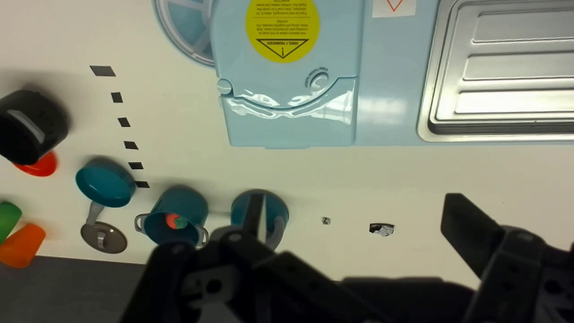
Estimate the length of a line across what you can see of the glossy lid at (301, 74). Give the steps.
True size: about 14.0 cm
Endpoints: (217, 74), (358, 74)
Size in pixels = 358 - 217 = 141 px
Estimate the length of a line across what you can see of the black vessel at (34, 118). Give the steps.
True size: about 12.9 cm
Endpoints: (34, 91), (34, 163)
Size in pixels = 163 - 91 = 72 px
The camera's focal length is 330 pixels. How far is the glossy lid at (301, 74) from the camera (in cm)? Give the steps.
Depth = focal length * true size / size in pixels = 330 * 14.0 / 141 = 32.8 cm
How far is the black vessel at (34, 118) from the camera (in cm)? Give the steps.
Depth = focal length * true size / size in pixels = 330 * 12.9 / 72 = 59.1 cm
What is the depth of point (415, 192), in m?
0.666
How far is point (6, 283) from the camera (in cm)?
94.5
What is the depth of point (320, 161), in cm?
64.3
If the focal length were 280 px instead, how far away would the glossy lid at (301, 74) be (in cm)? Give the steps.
Depth = focal length * true size / size in pixels = 280 * 14.0 / 141 = 27.8 cm
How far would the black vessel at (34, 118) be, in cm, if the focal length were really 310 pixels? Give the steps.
Depth = focal length * true size / size in pixels = 310 * 12.9 / 72 = 55.5 cm
